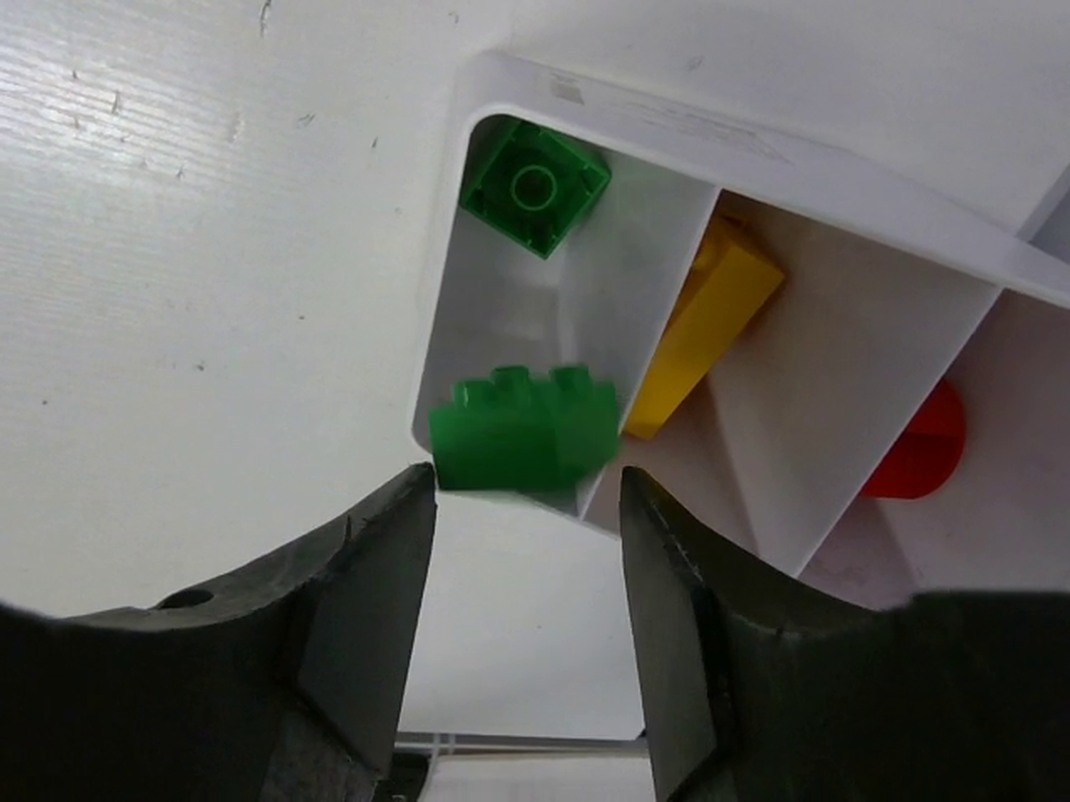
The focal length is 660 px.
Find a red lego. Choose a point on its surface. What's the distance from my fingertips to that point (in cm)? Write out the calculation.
Where the fingertips would meet: pixel (525, 479), depth ≈ 14.9 cm
Red lego: pixel (917, 451), depth ≈ 17.1 cm
Ahead = object depth - fingertip depth = 17.1 - 14.9 = 2.2 cm
Right of the fingertips ≈ 10.2 cm
Down from the fingertips ≈ -0.4 cm
Straight-line distance = √(ahead² + right² + down²) = √(2.2² + 10.2² + (-0.4)²) = 10.4 cm
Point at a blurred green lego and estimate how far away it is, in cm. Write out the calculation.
Location: (519, 430)
Edge pixels: (428, 431), (619, 431)
Apparent size = 619 - 428 = 191 px
Real size ≈ 4.2 cm
Distance = focal length · real size / apparent size = 660 · 4.2 / 191 = 14.5 cm
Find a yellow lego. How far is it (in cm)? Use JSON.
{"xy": [703, 326], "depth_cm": 18.2}
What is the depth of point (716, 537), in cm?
10.0
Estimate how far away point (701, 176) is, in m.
0.12
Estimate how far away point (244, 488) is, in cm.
27.1
